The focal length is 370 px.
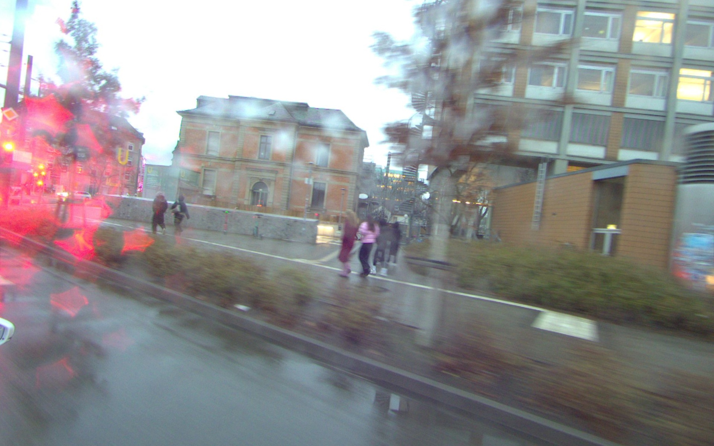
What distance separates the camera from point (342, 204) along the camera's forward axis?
32.6 m

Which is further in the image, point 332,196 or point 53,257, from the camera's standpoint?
point 332,196

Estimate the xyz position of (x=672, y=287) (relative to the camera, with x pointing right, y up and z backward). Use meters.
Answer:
(6.55, -1.08, -7.66)

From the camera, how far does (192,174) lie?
106 feet

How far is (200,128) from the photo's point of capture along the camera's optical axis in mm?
40274

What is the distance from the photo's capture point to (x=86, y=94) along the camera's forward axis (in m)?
10.9

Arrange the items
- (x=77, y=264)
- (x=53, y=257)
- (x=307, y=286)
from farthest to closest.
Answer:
(x=53, y=257), (x=77, y=264), (x=307, y=286)

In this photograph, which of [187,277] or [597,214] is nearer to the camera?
[187,277]

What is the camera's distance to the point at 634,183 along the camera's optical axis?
46.8ft

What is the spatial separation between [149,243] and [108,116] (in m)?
5.41

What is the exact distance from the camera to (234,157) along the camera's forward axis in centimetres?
3998

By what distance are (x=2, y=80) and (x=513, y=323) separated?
20.9 metres

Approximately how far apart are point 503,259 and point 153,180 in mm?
30558

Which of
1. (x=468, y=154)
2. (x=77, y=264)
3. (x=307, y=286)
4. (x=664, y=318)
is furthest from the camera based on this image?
(x=77, y=264)

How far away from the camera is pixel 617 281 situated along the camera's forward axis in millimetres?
8269

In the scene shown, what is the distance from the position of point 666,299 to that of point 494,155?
227 inches

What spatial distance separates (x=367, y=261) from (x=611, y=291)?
5774mm

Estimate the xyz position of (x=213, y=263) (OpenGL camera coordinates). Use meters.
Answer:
(-2.45, -0.50, -6.21)

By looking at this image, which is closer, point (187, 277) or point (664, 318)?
point (187, 277)

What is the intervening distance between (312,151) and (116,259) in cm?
3254

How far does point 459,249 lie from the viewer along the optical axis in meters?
11.9

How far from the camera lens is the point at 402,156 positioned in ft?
15.7

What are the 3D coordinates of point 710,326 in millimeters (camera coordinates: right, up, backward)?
(6824, -1742, -7125)
